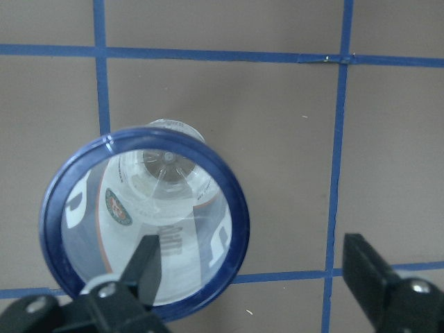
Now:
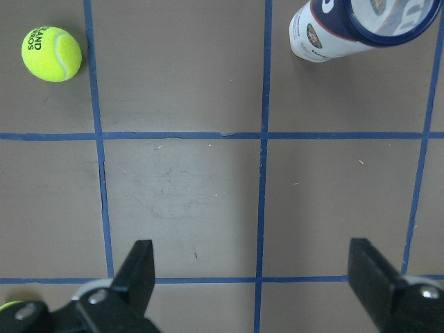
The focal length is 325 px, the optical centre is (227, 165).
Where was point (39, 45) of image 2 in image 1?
out of view
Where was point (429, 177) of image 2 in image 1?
[338, 322]
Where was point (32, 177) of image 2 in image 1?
out of view
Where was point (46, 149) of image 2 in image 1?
out of view
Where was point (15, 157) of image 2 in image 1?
out of view
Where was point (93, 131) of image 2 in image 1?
out of view
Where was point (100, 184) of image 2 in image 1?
out of view
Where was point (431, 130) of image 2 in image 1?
[335, 266]
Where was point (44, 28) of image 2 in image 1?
out of view
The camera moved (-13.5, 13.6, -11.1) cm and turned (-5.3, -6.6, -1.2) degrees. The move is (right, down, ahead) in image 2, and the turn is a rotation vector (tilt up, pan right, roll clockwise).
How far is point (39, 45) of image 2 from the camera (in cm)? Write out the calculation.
Match in image 1: out of view, so can't triangulate
Estimated depth ~ 37.7 cm
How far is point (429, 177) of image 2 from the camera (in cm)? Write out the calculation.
Match in image 1: (338, 322)
Lens distortion: small
Corrected for the turn = (338, 322) rotated by (5.3, 6.6, 1.2) degrees = (373, 295)
Parallax in y = 295 - 177 = 118 px
Pixels from centre = 295 - 165 = 130 px
Depth = (focal length * move down - pixels from centre * move ahead) / parallax = (325 * 13.6 - 130 * (-11.1)) / 118 = (4420 - (-1443)) / 118 = 5863 / 118 = 49.7 cm
